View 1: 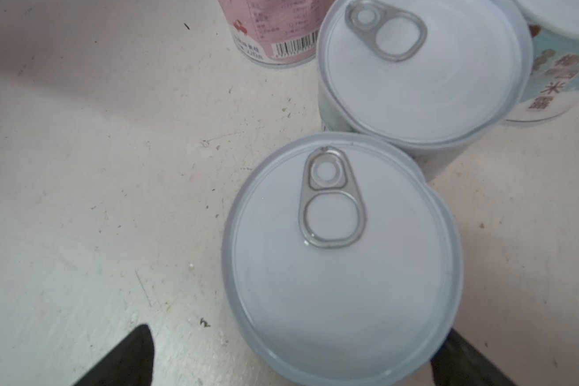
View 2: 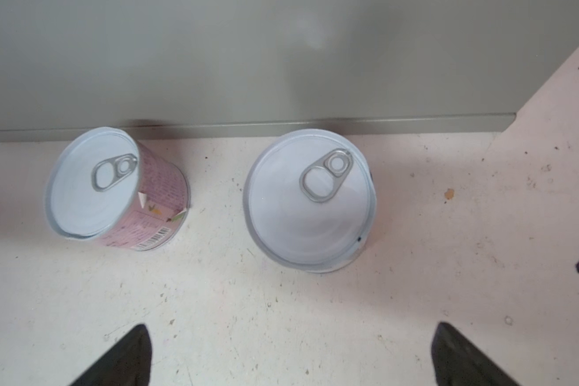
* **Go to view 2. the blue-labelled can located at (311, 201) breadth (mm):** 75
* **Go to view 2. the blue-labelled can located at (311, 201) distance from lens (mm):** 164
